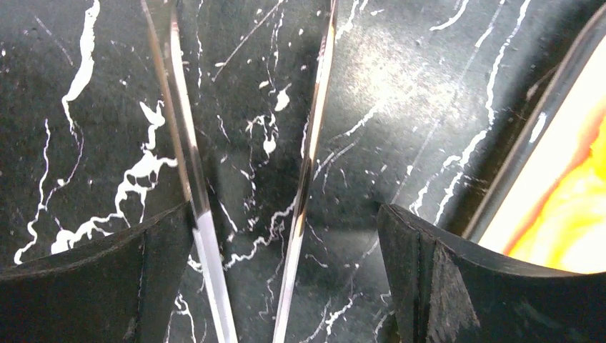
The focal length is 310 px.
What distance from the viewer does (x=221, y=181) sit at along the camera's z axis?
0.156m

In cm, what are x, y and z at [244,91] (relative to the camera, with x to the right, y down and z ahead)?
(-2.7, -3.8, 14.2)

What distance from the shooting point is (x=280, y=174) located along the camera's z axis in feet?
0.505

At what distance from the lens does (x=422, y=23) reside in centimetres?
13.1

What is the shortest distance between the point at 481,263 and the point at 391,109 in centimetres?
8.6

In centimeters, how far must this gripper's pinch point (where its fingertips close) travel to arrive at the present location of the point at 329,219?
2.5

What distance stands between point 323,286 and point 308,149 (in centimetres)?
7.9

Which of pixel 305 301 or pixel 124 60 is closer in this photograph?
pixel 124 60

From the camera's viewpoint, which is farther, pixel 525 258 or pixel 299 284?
pixel 299 284

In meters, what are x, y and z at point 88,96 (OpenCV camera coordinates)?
(-0.102, -0.037, 0.145)

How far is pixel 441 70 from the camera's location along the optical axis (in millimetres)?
136

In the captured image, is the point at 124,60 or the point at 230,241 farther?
the point at 230,241

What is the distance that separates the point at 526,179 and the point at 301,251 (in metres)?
0.117

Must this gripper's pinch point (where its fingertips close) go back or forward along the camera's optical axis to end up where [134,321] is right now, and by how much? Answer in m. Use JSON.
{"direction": "back", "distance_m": 0.057}

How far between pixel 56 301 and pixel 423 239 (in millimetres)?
94

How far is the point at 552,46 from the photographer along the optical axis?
13.2 centimetres

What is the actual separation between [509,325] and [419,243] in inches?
1.56

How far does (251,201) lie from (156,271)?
61 mm

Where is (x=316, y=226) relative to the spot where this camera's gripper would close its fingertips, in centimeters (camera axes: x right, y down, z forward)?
(1.5, 1.0, 1.2)

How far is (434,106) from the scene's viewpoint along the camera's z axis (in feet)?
0.463

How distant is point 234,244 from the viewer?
167 millimetres

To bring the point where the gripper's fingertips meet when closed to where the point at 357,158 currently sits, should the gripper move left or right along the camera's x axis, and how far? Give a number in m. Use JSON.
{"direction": "right", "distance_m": 0.034}

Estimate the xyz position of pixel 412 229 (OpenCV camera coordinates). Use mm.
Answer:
(37, 19, 105)

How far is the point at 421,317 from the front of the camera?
9.9 cm

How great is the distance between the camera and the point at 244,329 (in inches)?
7.25
